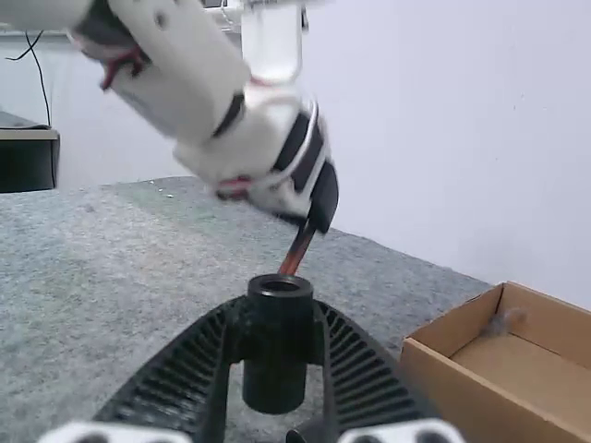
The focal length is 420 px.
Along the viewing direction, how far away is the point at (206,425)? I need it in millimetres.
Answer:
77
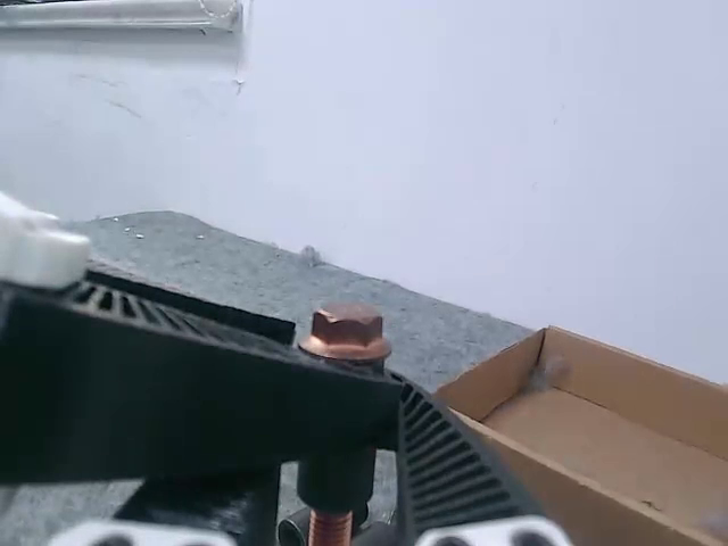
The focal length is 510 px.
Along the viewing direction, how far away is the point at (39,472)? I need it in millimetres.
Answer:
64
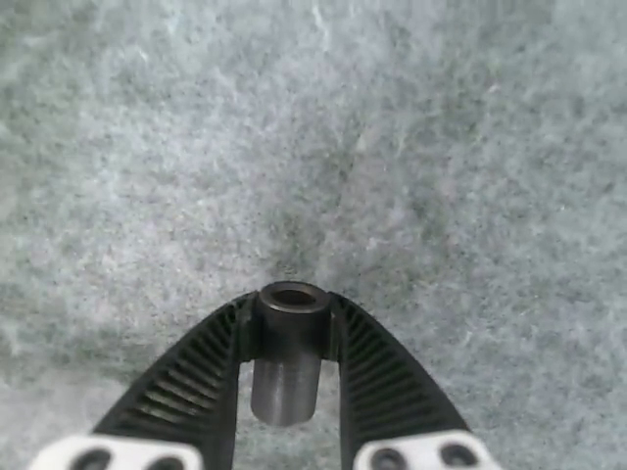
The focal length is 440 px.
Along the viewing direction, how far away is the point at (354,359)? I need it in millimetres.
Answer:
100
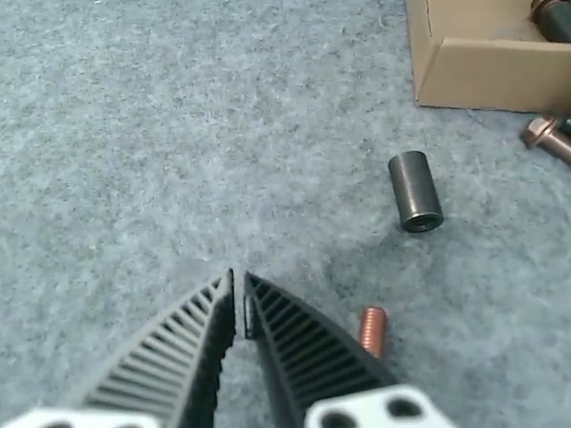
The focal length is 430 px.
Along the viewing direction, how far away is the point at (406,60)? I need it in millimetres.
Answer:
200
